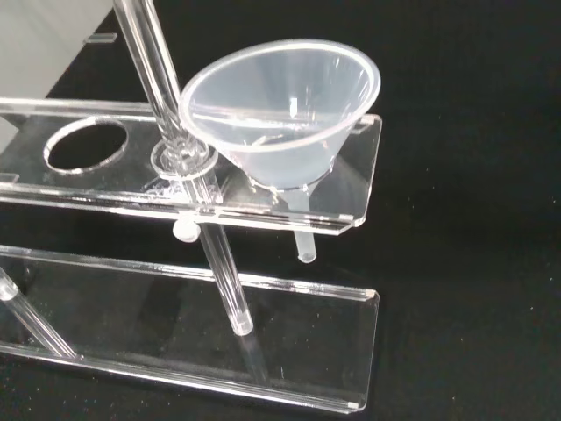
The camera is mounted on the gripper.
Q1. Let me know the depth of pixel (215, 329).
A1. 406 millimeters

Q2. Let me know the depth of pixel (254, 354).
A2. 388 millimeters

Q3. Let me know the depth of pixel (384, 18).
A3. 684 millimeters

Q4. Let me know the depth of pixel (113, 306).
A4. 431 millimeters

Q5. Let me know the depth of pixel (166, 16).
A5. 755 millimeters

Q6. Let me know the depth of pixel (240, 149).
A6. 210 millimeters

